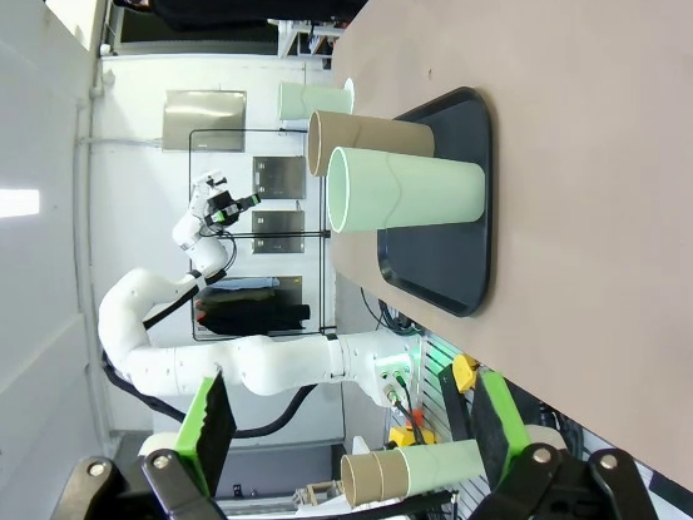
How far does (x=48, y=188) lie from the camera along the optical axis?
2975mm

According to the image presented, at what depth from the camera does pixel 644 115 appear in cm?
26.0

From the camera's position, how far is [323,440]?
4.71 metres

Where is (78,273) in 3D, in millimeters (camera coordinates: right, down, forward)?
(-2469, 131, 3689)

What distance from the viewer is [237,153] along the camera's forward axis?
416.9cm

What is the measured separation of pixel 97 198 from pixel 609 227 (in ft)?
14.58

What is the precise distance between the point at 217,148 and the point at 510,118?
4.06 metres

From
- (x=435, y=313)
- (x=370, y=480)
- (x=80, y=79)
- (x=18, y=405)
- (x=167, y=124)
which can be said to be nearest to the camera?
(x=435, y=313)

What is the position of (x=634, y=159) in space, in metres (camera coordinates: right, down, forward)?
(0.206, -0.071, 0.274)

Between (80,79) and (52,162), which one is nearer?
(52,162)

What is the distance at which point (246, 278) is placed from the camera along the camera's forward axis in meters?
4.20

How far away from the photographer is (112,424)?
13.321ft

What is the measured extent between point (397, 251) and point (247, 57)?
4103 mm

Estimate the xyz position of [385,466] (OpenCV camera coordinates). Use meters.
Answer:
(0.062, 0.325, 0.665)

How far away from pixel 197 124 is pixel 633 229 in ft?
14.14

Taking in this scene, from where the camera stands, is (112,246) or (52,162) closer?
(52,162)

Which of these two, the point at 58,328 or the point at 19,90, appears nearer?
the point at 19,90

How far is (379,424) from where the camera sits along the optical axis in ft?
11.91

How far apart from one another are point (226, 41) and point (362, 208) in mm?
4447

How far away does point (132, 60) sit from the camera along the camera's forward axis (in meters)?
3.87

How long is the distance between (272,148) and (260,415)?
2631 millimetres

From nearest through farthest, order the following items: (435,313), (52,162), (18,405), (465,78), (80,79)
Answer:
(465,78) < (435,313) < (18,405) < (52,162) < (80,79)

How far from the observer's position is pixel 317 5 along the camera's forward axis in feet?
7.07
